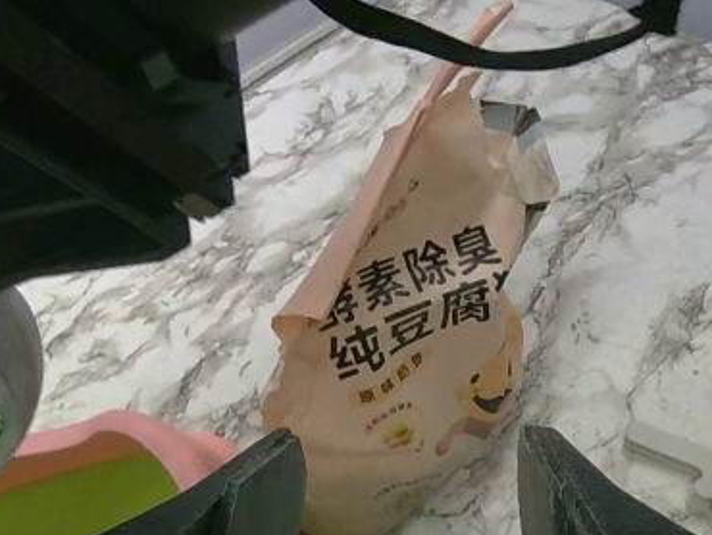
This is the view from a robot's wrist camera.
<question>Looking at this photo, what's the depth of pixel (374,324) in centimeters? Format: JSON</question>
<answer>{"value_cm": 37.0}</answer>
<question>In this picture, how far from the camera is pixel (151,474) in centimeters? Format: JSON</question>
<answer>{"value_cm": 43.1}</answer>
<question>Tell me how far it is between pixel (645,149) and pixel (151,474). (in centimeters) Format: JSON</question>
<answer>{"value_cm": 51.5}</answer>
<question>What's the distance from my viewpoint to pixel (645,149) in centimeters? Format: JSON</question>
<answer>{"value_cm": 68.8}</answer>
<question>Length of the straight line joining pixel (686,179) and pixel (374,324) in centimeters? Format: JSON</question>
<answer>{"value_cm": 41.7}</answer>
